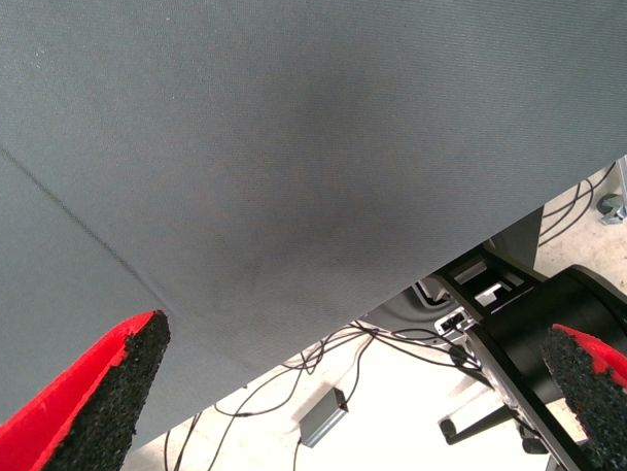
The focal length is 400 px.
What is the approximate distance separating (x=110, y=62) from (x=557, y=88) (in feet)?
0.704

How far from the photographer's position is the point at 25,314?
0.207 metres

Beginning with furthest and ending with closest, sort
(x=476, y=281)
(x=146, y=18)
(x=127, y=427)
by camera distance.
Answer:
(x=476, y=281), (x=146, y=18), (x=127, y=427)

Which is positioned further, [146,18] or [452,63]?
[452,63]

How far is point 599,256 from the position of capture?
4.539 feet

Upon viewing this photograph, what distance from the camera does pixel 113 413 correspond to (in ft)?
0.242

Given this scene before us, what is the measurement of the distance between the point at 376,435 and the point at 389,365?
1.139 feet

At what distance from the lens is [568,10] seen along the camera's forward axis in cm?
18.9

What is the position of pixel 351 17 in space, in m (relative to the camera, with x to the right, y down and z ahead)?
(0.017, -0.096, 0.175)

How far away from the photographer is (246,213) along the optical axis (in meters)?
0.204

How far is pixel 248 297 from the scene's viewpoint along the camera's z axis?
0.224 m

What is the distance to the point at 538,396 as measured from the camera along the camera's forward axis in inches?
18.16

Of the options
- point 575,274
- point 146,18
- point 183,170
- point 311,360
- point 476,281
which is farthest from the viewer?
point 311,360

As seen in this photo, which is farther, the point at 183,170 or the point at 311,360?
the point at 311,360

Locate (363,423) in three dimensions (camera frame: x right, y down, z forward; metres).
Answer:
(0.190, 0.708, 1.498)

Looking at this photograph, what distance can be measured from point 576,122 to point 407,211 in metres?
0.104

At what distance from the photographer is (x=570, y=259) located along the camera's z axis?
1370 mm

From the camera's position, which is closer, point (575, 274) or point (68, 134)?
point (68, 134)

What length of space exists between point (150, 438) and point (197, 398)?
0.146ft

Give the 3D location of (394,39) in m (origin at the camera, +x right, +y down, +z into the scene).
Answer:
(0.037, -0.090, 0.182)

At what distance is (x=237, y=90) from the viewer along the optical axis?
180mm

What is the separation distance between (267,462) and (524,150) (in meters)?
1.592

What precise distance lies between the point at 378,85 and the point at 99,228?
15.1 cm
